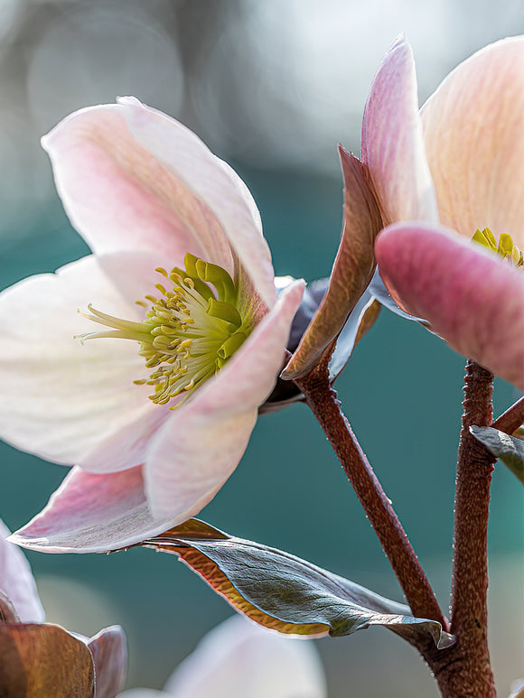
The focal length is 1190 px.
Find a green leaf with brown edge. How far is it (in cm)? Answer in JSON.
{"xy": [287, 587], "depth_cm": 16.4}
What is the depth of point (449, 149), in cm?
17.8
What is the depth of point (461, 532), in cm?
16.8
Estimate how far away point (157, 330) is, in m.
0.199
